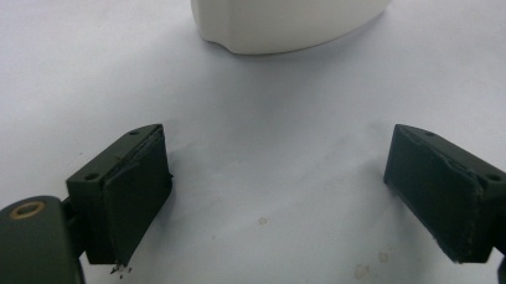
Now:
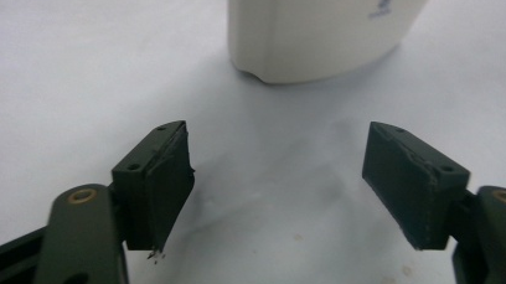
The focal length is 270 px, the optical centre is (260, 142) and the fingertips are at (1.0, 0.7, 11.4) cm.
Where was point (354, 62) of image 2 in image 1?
[334, 30]
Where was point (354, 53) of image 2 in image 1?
[333, 19]
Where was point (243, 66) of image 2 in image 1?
[209, 36]
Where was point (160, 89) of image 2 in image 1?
[119, 62]
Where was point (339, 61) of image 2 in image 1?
[316, 28]
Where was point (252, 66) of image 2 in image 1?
[218, 35]
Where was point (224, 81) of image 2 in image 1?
[190, 53]
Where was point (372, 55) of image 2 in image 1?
[355, 22]
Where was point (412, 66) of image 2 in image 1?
[399, 35]
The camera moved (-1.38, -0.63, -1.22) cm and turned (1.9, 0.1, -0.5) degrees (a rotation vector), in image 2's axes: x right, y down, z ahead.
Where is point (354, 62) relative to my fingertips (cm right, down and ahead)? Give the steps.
Same point in image 1: (334, 30)
Lens distortion: small
Without the rotation = (334, 30) rotated by (-1.9, -0.1, 0.5) degrees = (333, 41)
Parallax in x = 333 - 354 = -21 px
Pixels from centre = 333 - 260 = 73 px
Depth = (focal length * move right - pixels from centre * move ahead) / parallax = (270 * (-1.38) - 73 * (-1.22)) / (-21) = (-372.6 - (-89.06)) / (-21) = -283.54 / (-21) = 13.5 cm
Right of the camera = (x - centre x) * depth / focal length = (354 - 260) * 13.5 / 270 = 4.7 cm
Down from the camera = (y - centre y) * depth / focal length = (62 - 142) * 13.5 / 270 = -4.0 cm
Offset = (right, down, depth) - fingertips = (4.7, -4.0, 13.5) - (1.0, 0.7, 11.4) = (3.7, -4.7, 2.1) cm
If I closed now, would that point be between the fingertips? no
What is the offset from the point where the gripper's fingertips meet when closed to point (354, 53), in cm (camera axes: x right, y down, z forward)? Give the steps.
Same point in image 1: (333, 19)
Lens distortion: small
Without the rotation = (333, 19) rotated by (-1.9, -0.1, 0.5) degrees = (332, 30)
Parallax in y = 30 - 53 = -23 px
Pixels from centre = 30 - 142 = -112 px
Depth = (focal length * move down - pixels from centre * move ahead) / parallax = (270 * (-0.63) - (-112) * (-1.22)) / (-23) = (-170.1 - 136.64) / (-23) = -306.74 / (-23) = 13.3 cm
Right of the camera = (x - centre x) * depth / focal length = (354 - 260) * 13.3 / 270 = 4.6 cm
Down from the camera = (y - centre y) * depth / focal length = (53 - 142) * 13.3 / 270 = -4.4 cm
Offset = (right, down, depth) - fingertips = (4.6, -4.4, 13.3) - (1.0, 0.7, 11.4) = (3.6, -5.1, 1.9) cm
If I closed now, would that point be between the fingertips? no
